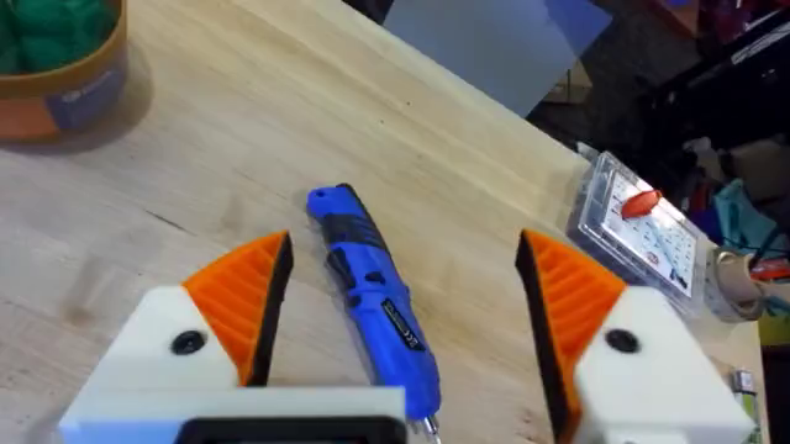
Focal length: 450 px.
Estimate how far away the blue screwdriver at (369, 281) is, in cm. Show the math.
Physical span ≈ 20.2 cm
Endpoints: (333, 187), (422, 418)
Span in pixels = √((422 − 333)² + (418 − 187)²) = 248 px
Depth = focal length × physical span ÷ span in pixels = 450 × 20.2 ÷ 248 = 36.7 cm
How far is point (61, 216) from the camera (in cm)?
32.2
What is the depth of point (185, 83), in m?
0.398
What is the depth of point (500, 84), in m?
1.596
